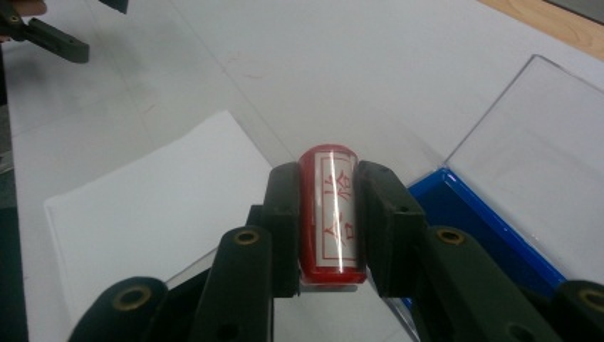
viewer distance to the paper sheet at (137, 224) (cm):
21.8
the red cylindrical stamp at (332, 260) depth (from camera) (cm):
8.4
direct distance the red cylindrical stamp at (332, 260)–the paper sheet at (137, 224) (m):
0.184
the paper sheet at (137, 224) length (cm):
15.4
